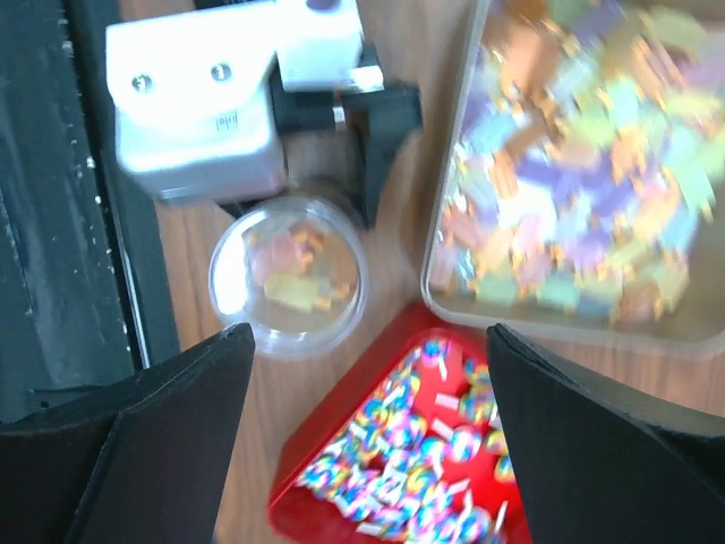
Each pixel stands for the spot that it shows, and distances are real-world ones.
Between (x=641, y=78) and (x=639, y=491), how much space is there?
0.274 m

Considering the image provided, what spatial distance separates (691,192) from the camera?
0.279 metres

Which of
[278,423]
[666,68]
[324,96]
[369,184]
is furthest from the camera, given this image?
[278,423]

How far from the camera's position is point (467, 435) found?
1.098ft

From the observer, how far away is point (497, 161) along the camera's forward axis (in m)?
0.276

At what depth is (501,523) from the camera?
359 millimetres

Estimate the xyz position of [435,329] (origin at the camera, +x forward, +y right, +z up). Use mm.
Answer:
(259, 37, -29)

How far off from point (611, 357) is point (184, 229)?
1.030ft

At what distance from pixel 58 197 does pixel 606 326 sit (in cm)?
37.6

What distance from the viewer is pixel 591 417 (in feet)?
0.260

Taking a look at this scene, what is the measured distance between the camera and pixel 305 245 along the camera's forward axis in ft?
0.727

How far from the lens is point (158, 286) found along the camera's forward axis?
1.071 ft

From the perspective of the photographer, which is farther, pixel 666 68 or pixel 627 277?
pixel 627 277

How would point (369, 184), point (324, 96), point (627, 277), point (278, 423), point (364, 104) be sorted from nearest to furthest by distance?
point (324, 96) → point (364, 104) → point (369, 184) → point (627, 277) → point (278, 423)

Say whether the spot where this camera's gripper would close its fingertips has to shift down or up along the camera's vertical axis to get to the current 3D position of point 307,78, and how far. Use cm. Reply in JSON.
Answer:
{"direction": "up", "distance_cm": 6.8}

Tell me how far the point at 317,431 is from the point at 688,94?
1.019 ft

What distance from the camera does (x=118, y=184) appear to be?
30.0 centimetres

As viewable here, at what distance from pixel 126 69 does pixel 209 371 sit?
79mm

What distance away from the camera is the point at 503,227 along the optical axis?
0.288 meters

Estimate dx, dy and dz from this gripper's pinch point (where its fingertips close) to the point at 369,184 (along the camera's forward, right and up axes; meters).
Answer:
(0.086, 0.000, 0.068)

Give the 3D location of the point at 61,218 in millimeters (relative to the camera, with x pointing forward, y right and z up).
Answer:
(289, -204, 40)

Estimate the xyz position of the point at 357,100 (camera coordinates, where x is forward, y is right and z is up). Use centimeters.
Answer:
(16.7, -0.5, 6.7)

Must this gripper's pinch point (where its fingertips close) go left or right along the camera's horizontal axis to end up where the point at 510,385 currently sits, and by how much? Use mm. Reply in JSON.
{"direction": "right", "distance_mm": 40}

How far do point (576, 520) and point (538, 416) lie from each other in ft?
0.077

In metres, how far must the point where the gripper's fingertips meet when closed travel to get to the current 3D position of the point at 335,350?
0.177

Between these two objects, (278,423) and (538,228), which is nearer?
(538,228)
